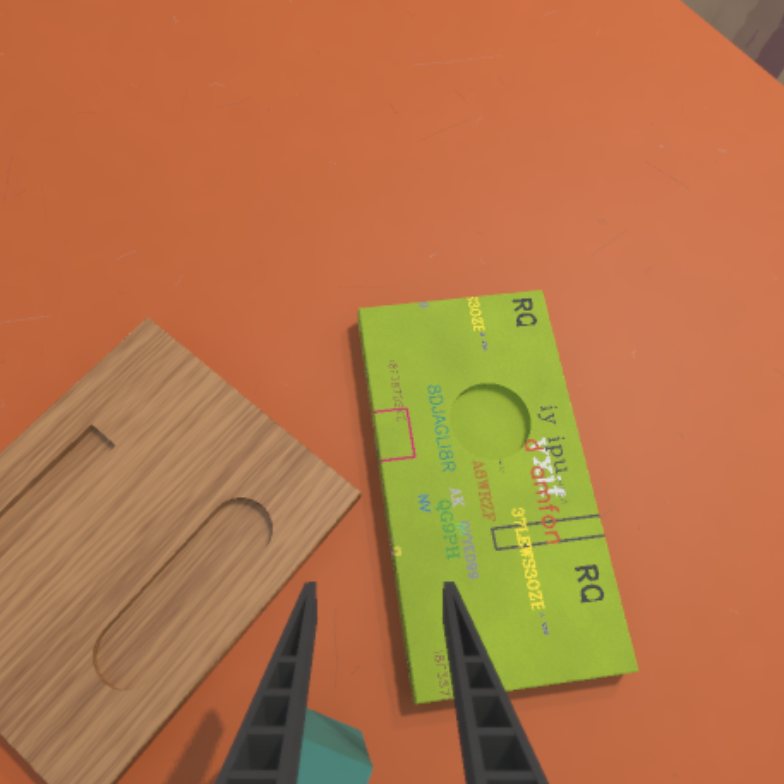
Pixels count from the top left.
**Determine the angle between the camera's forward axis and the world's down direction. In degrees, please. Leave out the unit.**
23

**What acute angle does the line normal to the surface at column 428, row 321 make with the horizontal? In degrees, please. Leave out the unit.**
90

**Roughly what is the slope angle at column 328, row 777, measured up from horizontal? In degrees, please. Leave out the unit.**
0

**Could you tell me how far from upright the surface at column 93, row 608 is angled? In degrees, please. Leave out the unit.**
90

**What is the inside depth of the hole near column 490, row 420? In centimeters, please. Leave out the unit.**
0.4

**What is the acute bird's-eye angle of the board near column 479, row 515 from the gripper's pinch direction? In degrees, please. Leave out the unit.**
83

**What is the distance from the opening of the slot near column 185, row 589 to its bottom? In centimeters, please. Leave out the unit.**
0.5

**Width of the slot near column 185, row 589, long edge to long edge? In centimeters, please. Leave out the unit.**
2.3

